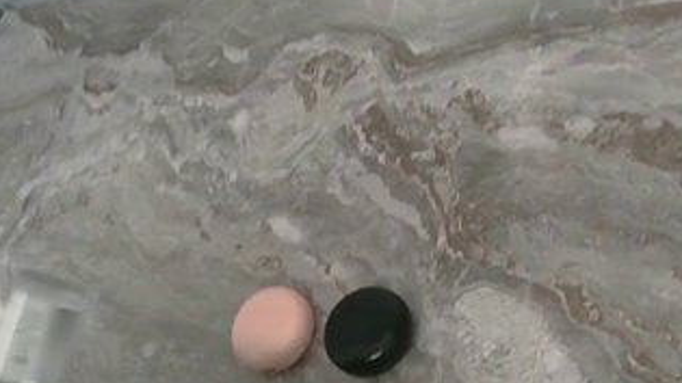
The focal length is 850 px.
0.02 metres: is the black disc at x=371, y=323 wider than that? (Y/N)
Y
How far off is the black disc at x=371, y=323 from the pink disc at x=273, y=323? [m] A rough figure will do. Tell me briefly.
0.06 metres
